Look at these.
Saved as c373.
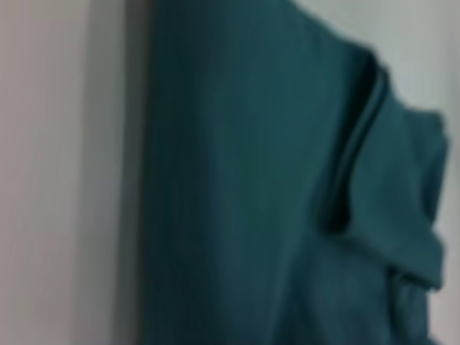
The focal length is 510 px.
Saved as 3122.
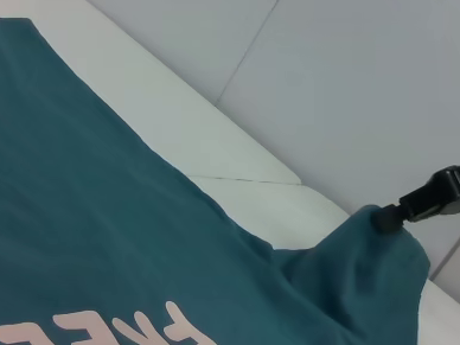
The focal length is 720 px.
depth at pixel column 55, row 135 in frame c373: 15.6 cm
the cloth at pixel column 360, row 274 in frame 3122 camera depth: 59.8 cm
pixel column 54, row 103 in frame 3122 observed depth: 64.8 cm
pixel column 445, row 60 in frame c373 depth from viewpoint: 57.7 cm
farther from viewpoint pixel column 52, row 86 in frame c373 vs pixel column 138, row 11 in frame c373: pixel column 138, row 11 in frame c373
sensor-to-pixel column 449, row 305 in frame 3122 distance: 81.1 cm
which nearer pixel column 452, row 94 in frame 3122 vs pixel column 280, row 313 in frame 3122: pixel column 280, row 313 in frame 3122
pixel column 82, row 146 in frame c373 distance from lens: 16.4 cm
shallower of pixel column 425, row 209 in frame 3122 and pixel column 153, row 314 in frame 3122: pixel column 153, row 314 in frame 3122
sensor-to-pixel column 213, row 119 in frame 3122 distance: 94.0 cm
